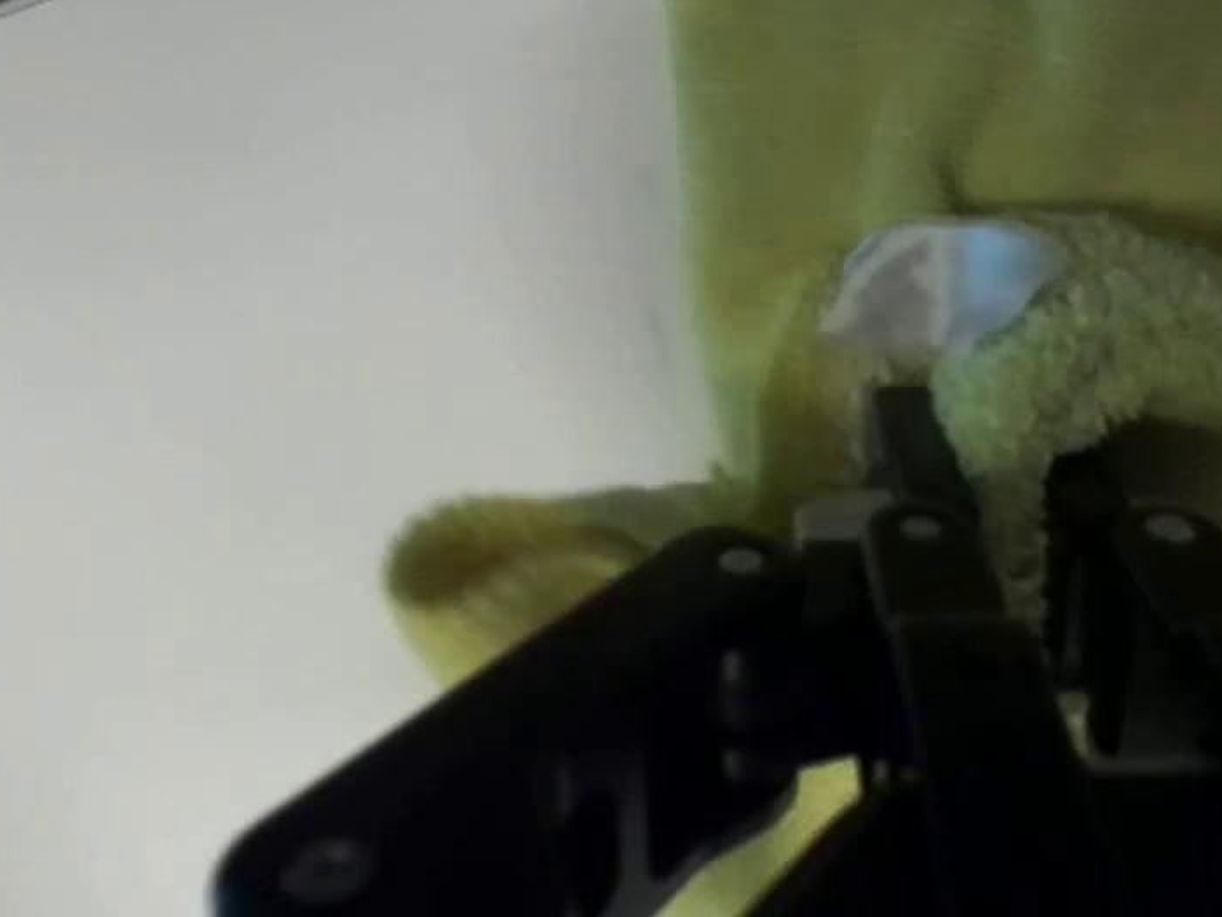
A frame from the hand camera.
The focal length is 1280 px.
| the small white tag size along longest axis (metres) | 0.024 |
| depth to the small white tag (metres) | 0.152 |
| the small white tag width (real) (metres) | 0.016 |
